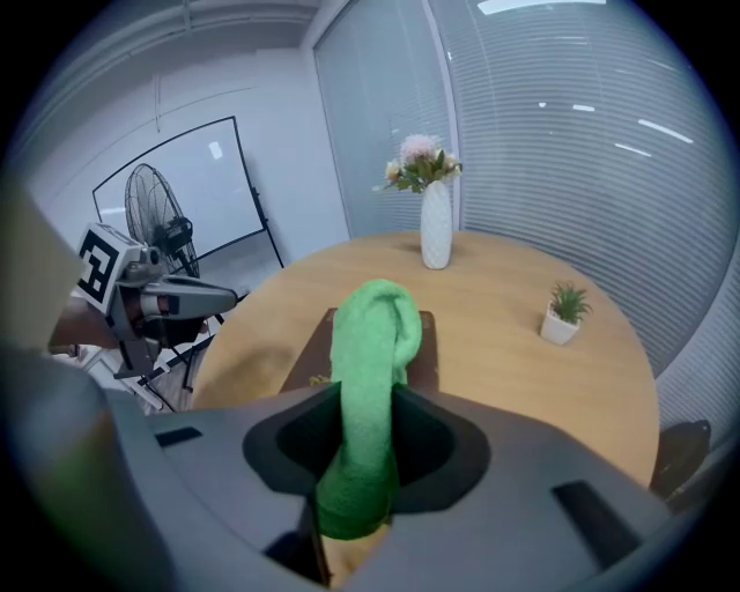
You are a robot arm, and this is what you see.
> I want to know how far the spot at pixel (337, 285) is from the camera. (Unit: centimeters)
42.4cm.
> i need the depth for the spot at pixel (245, 339)
(Unit: centimeters)
30.1cm.
> does the spot at pixel (421, 258) sit further than 20cm away from the lens
(yes/no)
Yes.
